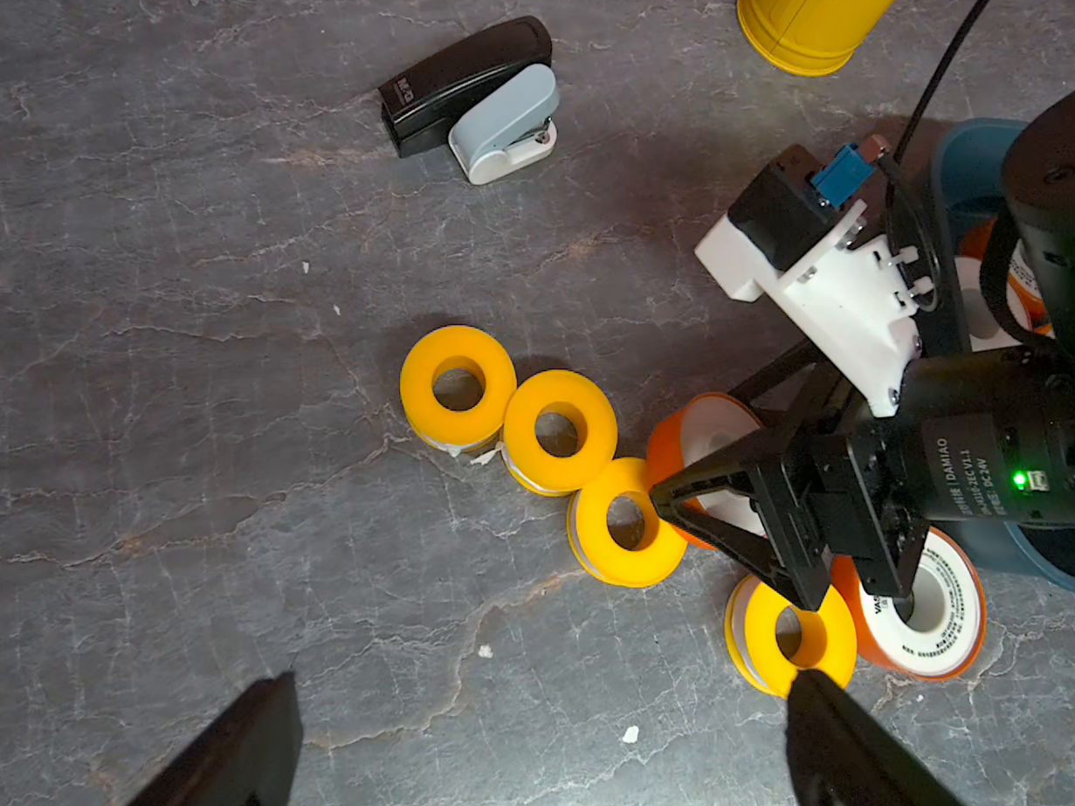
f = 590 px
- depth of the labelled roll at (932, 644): 30 centimeters
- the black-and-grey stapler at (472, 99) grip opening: 10 centimeters
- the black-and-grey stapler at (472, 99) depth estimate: 33 centimeters
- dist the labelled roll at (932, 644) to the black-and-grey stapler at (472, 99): 36 centimeters
